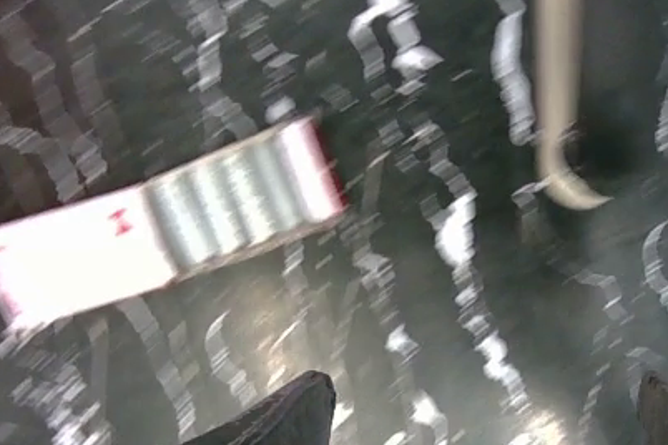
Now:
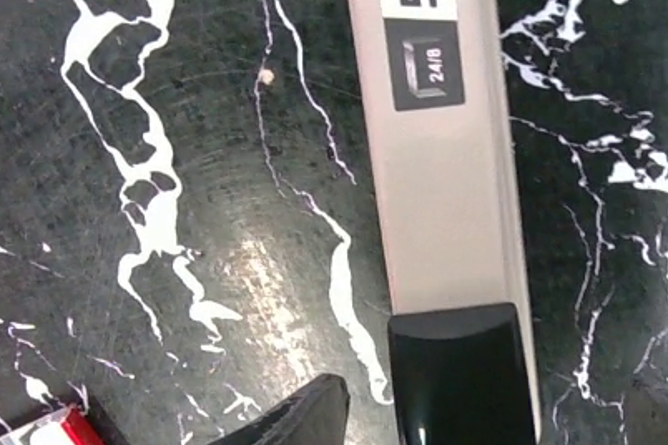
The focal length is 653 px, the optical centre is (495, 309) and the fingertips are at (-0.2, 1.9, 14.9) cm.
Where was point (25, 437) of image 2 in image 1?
[269, 139]
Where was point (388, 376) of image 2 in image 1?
[536, 114]
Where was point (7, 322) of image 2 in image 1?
[278, 53]
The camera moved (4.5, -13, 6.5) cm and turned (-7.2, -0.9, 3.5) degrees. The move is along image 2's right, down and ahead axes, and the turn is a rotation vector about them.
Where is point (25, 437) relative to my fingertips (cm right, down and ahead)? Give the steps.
Same point in image 1: (269, 139)
Lens distortion: small
Corrected for the turn = (269, 139) rotated by (7.2, 0.9, -3.5) degrees = (259, 64)
Disparity in y = 64 - 437 = -373 px
Pixels from centre = 64 - 309 = -245 px
Depth = (focal length · move down - pixels from centre · move ahead) / disparity = (653 · (-13) - (-245) · 6.5) / (-373) = (-8489 - (-1592.5)) / (-373) = -6896.5 / (-373) = 18.5 cm
Right of the camera ≈ -13.5 cm
Down from the camera ≈ 3.7 cm
Offset = (right, down, depth) - fingertips = (-13.5, 3.7, 18.5) - (-0.2, 1.9, 14.9) = (-13.3, 1.8, 3.6) cm
Between the fingers? no
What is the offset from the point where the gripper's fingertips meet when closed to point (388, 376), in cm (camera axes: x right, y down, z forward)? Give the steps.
Same point in image 1: (536, 114)
Lens distortion: small
Corrected for the turn = (536, 114) rotated by (7.2, 0.9, -3.5) degrees = (533, 18)
Disparity in y = 18 - 376 = -358 px
Pixels from centre = 18 - 309 = -291 px
Depth = (focal length · move down - pixels from centre · move ahead) / disparity = (653 · (-13) - (-291) · 6.5) / (-358) = (-8489 - (-1891.5)) / (-358) = -6597.5 / (-358) = 18.4 cm
Right of the camera = (x - centre x) · depth / focal length = (388 - 495) · 18.4 / 653 = -3.0 cm
Down from the camera = (y - centre y) · depth / focal length = (376 - 309) · 18.4 / 653 = 1.9 cm
Offset = (right, down, depth) - fingertips = (-3.0, 1.9, 18.4) - (-0.2, 1.9, 14.9) = (-2.8, 0.0, 3.5) cm
Between the fingers? no
